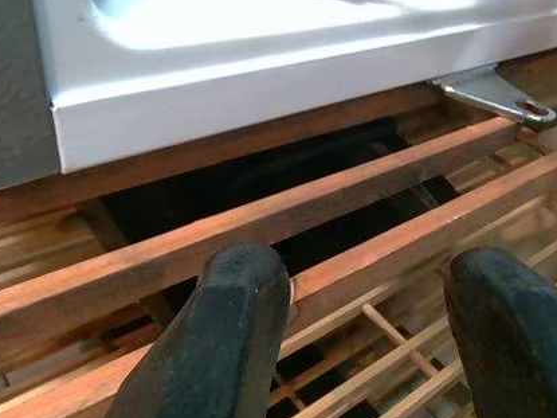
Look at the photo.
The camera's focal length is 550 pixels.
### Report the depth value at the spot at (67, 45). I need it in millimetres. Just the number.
149

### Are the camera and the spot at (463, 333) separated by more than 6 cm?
yes

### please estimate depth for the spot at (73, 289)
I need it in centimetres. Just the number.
15.9

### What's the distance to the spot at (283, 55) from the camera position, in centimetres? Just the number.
19.2

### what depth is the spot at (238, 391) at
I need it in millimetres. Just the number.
63

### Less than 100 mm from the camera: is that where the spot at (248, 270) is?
yes

